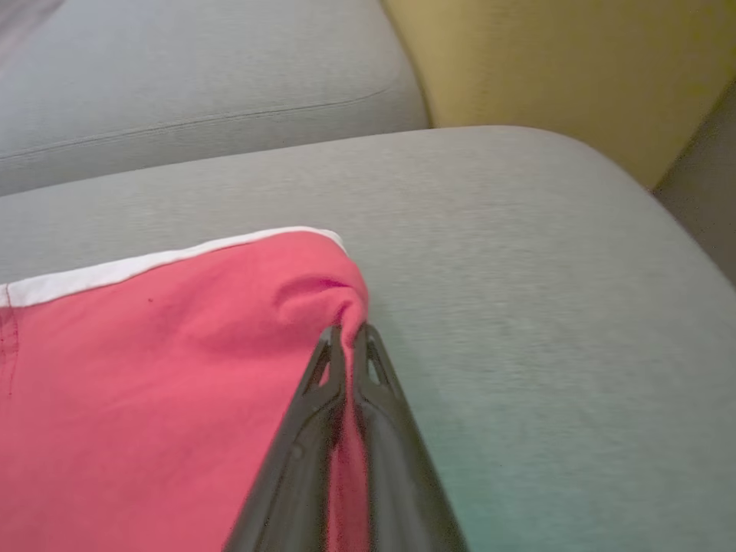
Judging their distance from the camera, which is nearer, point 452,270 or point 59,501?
point 59,501

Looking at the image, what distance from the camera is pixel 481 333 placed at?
193mm

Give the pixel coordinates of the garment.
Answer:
[160, 369]

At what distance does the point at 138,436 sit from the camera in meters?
0.13

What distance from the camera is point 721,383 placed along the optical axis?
0.18 meters

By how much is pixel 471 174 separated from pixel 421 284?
0.12m

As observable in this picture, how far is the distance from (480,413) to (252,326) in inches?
4.18

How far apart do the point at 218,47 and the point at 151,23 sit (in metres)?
0.14

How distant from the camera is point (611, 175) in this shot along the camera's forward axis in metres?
0.31

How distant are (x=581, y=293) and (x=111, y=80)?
525 millimetres

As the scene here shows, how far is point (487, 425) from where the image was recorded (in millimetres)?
163

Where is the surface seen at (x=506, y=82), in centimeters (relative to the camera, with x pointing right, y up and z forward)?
(13.3, 18.7, 38.6)

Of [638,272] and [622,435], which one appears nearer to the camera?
[622,435]

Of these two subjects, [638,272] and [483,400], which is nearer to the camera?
[483,400]

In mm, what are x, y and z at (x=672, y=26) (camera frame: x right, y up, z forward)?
(273, 224, 356)

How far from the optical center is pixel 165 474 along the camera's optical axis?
124mm

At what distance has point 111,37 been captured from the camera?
19.40 inches

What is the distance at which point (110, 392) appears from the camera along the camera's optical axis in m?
0.14
